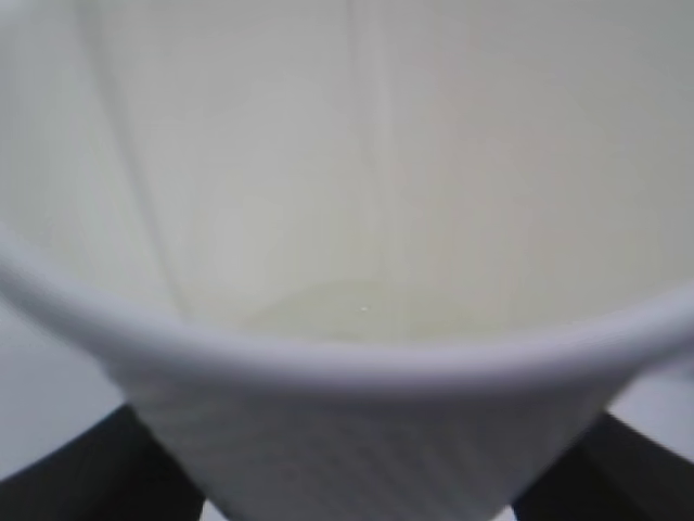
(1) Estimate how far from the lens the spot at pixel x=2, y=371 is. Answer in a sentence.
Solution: I'd estimate 38 centimetres.
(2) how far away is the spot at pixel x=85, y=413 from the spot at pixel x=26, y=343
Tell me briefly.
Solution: About 9 centimetres apart.
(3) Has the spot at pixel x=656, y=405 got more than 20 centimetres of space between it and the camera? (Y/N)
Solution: Y
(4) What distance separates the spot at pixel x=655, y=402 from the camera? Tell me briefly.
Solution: Looks like 33 centimetres.
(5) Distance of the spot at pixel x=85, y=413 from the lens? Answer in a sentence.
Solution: I'd say 35 centimetres.
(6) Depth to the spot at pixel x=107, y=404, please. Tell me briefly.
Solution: Around 36 centimetres.
